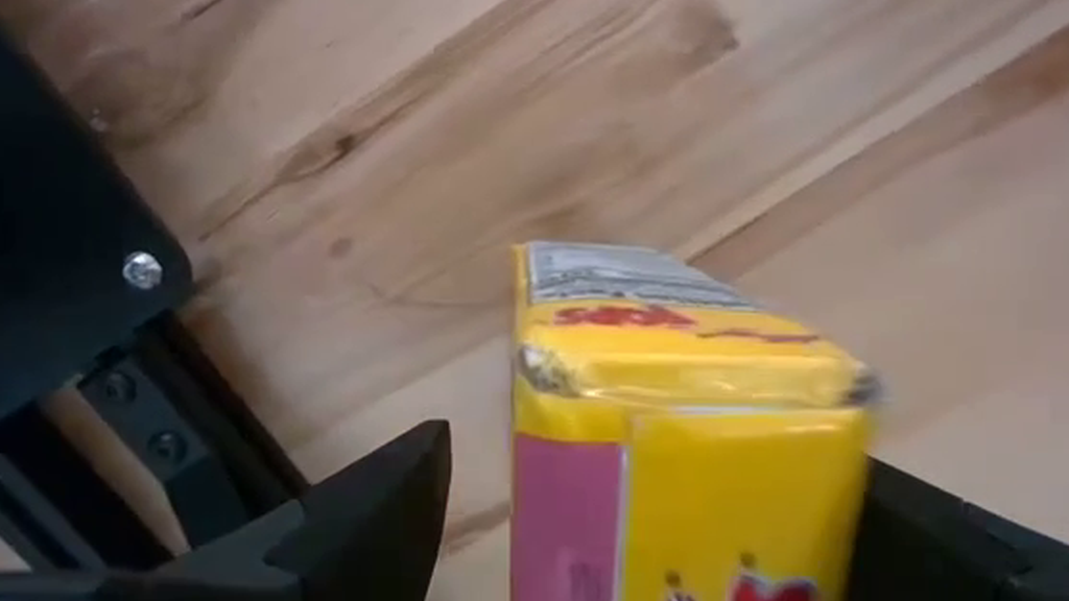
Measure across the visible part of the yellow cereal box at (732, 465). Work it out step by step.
True span: about 3.9 cm
Edges: (514, 462), (867, 467)
Span in pixels = sqrt((867 - 514)^2 + (467 - 462)^2) = 353 px
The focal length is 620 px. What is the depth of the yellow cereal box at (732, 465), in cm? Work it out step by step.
Depth = focal length * true span / span in pixels = 620 * 3.9 / 353 = 6.8 cm
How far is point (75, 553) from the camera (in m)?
0.171
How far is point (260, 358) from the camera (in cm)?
17.9
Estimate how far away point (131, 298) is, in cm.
15.3
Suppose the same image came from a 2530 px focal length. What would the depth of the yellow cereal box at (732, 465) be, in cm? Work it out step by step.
Depth = focal length * true span / span in pixels = 2530 * 3.9 / 353 = 28.0 cm
